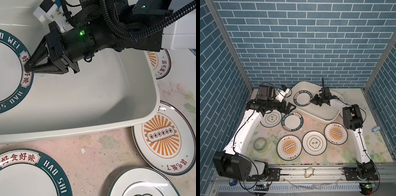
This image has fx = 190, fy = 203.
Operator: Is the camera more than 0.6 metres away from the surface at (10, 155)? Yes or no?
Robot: no
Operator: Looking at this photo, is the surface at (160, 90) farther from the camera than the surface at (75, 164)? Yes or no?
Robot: yes
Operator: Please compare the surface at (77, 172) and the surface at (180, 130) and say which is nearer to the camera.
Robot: the surface at (77, 172)
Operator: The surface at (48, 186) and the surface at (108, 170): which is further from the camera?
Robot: the surface at (108, 170)
